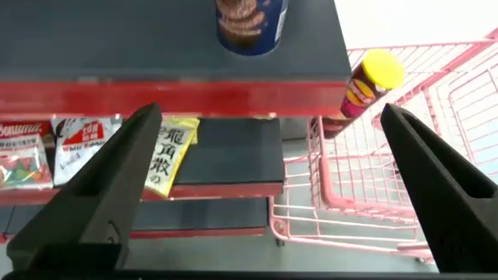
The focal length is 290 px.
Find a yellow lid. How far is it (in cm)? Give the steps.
Position in the image: (384, 69)
Edges: (363, 60), (403, 76)
Apparent size = √((403 − 363)² + (76 − 60)²) = 43 px
True size ≈ 6.7 cm
Depth = focal length × true size / apparent size = 290 × 6.7 / 43 = 45.2 cm
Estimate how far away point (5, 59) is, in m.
0.272
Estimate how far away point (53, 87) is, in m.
0.267
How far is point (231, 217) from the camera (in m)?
1.006
